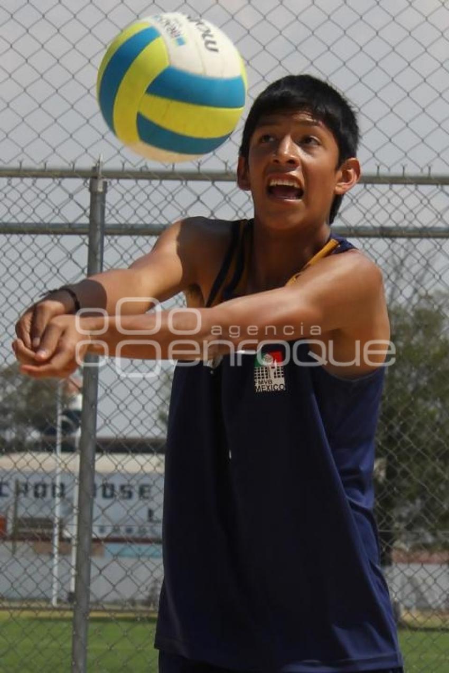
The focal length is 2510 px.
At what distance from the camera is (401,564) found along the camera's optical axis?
543 inches

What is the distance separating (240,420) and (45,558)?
310 inches

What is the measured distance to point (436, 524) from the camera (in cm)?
1262

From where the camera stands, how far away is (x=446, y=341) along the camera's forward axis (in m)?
12.1

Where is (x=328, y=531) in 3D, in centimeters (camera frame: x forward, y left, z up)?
(575, -24, -45)

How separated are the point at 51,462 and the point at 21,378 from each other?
49 centimetres

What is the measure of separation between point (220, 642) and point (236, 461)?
0.42 metres

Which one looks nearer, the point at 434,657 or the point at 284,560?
the point at 284,560

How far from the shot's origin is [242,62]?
6.98 metres

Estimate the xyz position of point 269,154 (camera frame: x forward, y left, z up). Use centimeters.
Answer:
(617, -11, 45)

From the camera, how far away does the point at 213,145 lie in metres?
6.85

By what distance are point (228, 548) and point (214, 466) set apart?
0.21 m

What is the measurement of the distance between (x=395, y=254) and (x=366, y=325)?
18.3 ft

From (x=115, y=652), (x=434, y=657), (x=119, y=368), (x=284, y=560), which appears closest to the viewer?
(x=284, y=560)

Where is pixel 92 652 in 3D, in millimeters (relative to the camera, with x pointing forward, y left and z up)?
(19406, 1017, -2438)

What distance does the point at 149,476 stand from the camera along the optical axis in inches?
534

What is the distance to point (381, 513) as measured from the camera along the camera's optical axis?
40.4 feet

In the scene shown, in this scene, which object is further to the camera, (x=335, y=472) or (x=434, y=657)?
(x=434, y=657)

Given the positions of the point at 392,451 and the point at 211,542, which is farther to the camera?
the point at 392,451

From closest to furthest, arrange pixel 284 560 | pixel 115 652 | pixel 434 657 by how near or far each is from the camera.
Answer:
pixel 284 560, pixel 434 657, pixel 115 652

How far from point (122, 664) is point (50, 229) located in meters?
3.44

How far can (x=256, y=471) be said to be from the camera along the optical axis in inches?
227

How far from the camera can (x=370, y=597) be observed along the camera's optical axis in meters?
5.80
